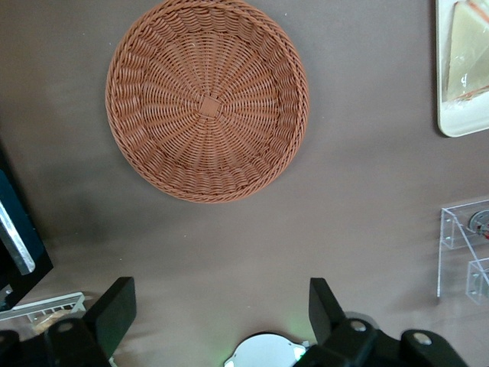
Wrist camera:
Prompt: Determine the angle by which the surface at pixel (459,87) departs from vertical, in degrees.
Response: 88

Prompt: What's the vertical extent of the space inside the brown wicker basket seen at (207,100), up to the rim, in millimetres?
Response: 44

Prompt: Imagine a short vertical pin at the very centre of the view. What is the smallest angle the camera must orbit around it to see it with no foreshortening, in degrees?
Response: 70

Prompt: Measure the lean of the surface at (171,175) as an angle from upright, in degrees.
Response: 37

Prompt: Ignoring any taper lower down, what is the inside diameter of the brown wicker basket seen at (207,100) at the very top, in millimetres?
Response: 273

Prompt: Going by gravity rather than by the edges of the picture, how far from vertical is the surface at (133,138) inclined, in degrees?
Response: 32

